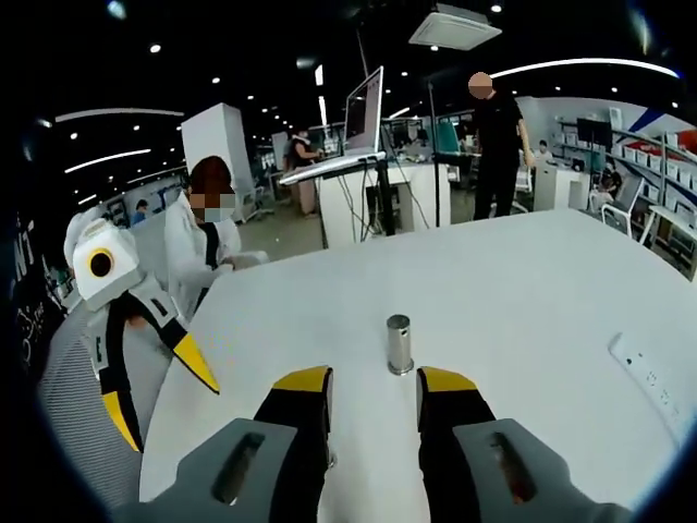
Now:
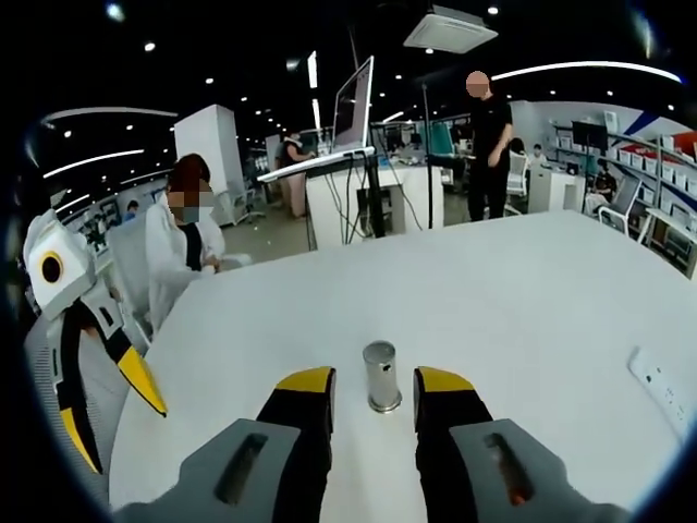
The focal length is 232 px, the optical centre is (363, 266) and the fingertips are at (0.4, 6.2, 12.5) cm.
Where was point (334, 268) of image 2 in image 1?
[348, 265]
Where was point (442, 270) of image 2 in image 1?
[447, 265]
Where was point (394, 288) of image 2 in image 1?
[405, 280]
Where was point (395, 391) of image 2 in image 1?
[409, 359]
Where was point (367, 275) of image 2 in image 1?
[381, 269]
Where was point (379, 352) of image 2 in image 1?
[398, 321]
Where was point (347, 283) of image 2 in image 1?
[364, 277]
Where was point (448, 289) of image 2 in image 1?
[451, 281]
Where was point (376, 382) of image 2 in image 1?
[395, 346]
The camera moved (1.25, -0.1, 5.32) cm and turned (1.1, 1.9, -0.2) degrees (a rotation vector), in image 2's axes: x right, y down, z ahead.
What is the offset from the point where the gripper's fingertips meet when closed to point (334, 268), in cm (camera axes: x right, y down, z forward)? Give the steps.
In image 1: (348, 265)
Lens distortion: small
Without the rotation = (348, 265) rotated by (-1.1, -1.9, 0.2) degrees = (340, 269)
Disparity in x = 340 - 334 = 6 px, too small to triangulate
Depth by eye ≈ 36.8 cm
Right of the camera = (x - centre x) * depth / focal length = (334 - 363) * 36.8 / 232 = -4.6 cm
Down from the camera = (y - centre y) * depth / focal length = (268 - 266) * 36.8 / 232 = 0.3 cm
Offset = (right, down, depth) - fingertips = (-4.6, 0.3, 36.8) - (0.4, 6.2, 12.5) = (-5.0, -5.9, 24.3) cm
Between the fingers? no
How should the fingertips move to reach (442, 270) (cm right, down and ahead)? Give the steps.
In image 1: (447, 265)
Lens distortion: small
Without the rotation = (447, 265) rotated by (-1.1, -1.9, 0.2) degrees = (438, 270)
Disparity in x = 438 - 442 = -4 px, too small to triangulate
Depth by eye ≈ 32.5 cm
Right of the camera ≈ 11.6 cm
Down from the camera ≈ 0.6 cm
Offset = (right, down, depth) - fingertips = (11.6, 0.6, 32.5) - (0.4, 6.2, 12.5) = (11.2, -5.6, 20.0) cm
Between the fingers? no
